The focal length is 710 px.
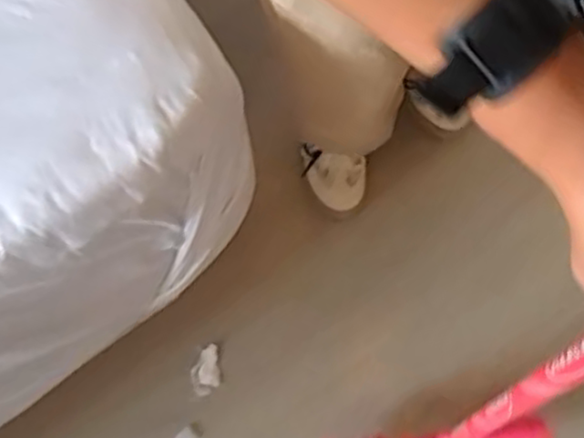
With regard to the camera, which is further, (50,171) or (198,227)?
(198,227)

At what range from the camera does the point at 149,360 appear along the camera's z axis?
106.9 centimetres

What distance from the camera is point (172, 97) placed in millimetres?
558

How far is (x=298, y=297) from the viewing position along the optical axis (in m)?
1.128

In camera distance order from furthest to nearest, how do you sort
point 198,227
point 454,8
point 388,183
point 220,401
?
point 388,183
point 220,401
point 198,227
point 454,8

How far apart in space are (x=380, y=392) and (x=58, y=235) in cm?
63.2

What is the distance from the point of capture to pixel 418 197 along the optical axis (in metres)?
1.162

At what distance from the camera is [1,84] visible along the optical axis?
0.558 metres

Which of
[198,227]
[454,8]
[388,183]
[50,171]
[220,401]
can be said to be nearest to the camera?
[454,8]

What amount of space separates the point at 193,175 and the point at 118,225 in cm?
8.0

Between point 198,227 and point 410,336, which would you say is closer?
point 198,227

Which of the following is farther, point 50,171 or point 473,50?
point 50,171

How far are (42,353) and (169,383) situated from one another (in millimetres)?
405

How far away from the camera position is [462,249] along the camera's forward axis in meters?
1.110

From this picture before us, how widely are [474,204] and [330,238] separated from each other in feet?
0.772

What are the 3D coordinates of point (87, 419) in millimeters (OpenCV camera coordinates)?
(-298, 292, 1032)

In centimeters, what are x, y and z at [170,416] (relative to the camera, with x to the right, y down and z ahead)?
(-18.1, 29.6, 105.7)

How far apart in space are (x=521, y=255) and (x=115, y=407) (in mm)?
648

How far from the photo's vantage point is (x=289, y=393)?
1067 millimetres

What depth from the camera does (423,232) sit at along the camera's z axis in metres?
1.141

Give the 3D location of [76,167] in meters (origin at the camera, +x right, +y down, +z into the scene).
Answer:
(-0.161, -0.038, 0.542)

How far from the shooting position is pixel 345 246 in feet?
3.780

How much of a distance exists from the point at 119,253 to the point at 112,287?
5.4 cm
